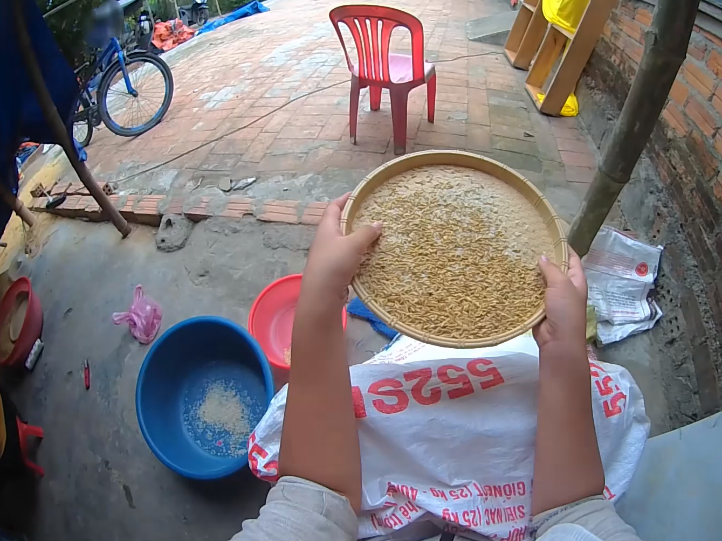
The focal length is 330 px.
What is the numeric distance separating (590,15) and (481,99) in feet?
2.513

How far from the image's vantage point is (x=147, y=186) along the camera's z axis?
1.400 m

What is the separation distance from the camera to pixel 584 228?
616 millimetres

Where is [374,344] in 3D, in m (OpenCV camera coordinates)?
(0.034, 0.199, 0.881)

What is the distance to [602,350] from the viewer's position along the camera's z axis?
0.748 metres

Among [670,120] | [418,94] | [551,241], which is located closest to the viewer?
[551,241]

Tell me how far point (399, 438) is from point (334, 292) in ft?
0.595

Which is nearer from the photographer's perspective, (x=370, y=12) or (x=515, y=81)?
(x=370, y=12)

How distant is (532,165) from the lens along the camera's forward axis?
3.888 ft

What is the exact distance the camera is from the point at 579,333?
27.5 centimetres

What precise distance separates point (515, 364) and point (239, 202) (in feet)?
3.419

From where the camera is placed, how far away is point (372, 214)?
1.336 feet

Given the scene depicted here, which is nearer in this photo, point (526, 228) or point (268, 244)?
point (526, 228)

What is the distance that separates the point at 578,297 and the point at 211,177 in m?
1.489

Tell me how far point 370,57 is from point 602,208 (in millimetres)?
897

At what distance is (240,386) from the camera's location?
2.722ft

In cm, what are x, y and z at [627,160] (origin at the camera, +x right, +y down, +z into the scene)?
(47.0, -19.5, 42.9)

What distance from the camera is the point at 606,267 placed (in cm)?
81.6

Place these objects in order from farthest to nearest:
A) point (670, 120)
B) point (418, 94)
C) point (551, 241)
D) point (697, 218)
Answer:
point (418, 94)
point (670, 120)
point (697, 218)
point (551, 241)

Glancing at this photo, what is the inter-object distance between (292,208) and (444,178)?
75.0 centimetres

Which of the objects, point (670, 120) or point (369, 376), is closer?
point (369, 376)

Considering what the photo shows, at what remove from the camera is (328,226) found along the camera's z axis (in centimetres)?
36.2

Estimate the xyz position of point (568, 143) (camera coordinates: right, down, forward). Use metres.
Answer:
(0.974, -0.611, 1.280)
